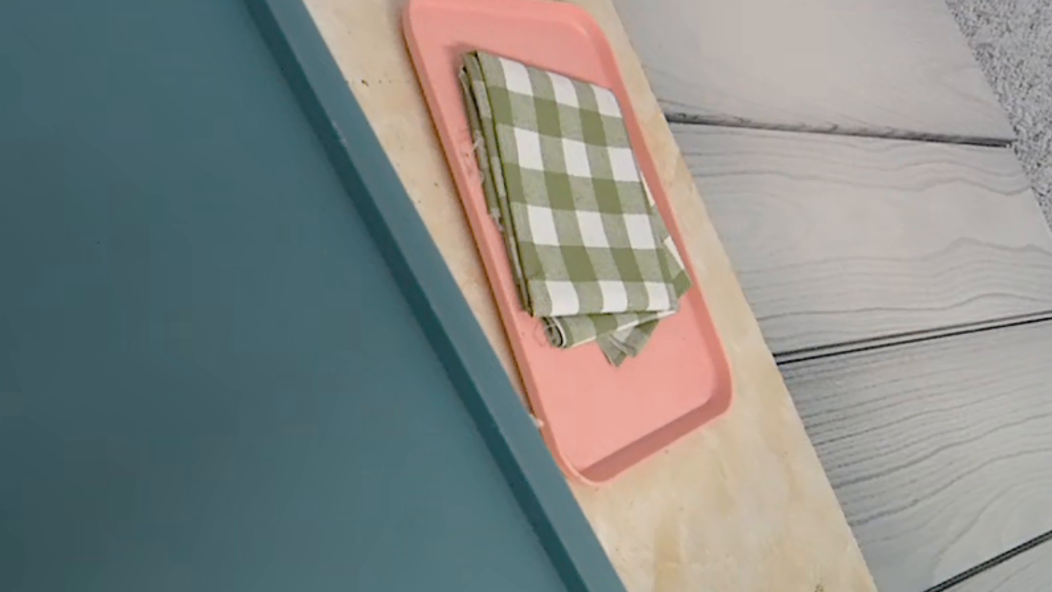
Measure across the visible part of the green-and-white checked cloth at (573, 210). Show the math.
Physical span ≈ 19.4 cm
Opposite edges: (513, 59), (631, 354)
Span in pixels = √((631 − 513)² + (354 − 59)²) = 318 px
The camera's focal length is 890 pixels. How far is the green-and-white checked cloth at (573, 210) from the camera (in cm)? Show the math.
Depth = focal length × physical span / span in pixels = 890 × 19.4 / 318 = 54.3 cm
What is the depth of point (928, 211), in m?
0.692
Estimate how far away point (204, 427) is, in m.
0.127
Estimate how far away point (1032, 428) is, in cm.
68.3
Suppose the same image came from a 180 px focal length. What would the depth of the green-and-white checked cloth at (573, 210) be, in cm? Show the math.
Depth = focal length × physical span / span in pixels = 180 × 19.4 / 318 = 11.0 cm
